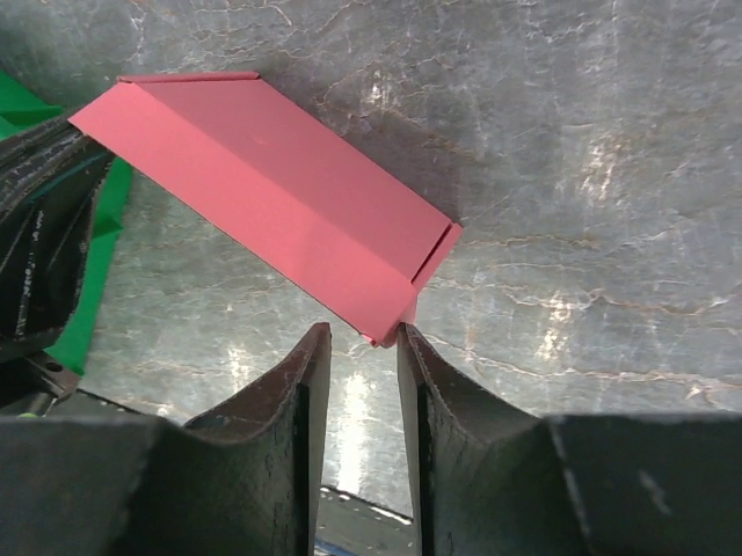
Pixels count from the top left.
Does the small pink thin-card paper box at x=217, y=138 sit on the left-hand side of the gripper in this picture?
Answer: Yes
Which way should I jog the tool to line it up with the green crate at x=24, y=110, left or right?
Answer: Left
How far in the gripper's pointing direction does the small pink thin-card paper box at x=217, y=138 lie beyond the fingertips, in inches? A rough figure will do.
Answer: Approx. 2 inches
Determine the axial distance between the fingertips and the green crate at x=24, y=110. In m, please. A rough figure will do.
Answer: Approx. 0.14 metres
